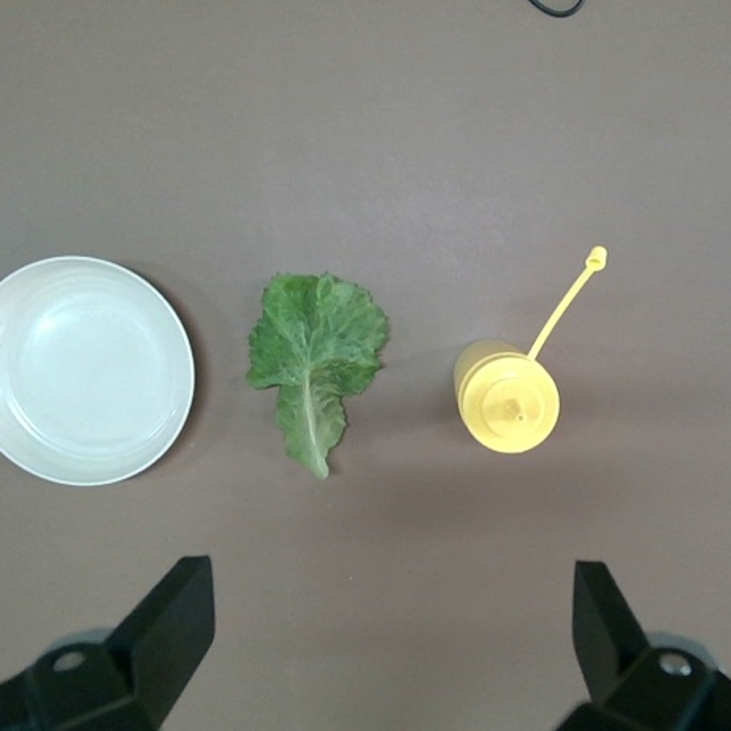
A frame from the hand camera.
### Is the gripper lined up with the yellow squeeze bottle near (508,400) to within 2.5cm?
no

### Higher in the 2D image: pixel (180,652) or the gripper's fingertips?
the gripper's fingertips

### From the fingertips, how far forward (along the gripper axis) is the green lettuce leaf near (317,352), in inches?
roughly 14.6in

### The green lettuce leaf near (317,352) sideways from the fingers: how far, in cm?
left by 9.1cm

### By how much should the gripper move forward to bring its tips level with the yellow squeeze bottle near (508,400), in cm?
roughly 21.7cm

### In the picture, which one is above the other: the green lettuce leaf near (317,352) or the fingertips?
the green lettuce leaf near (317,352)

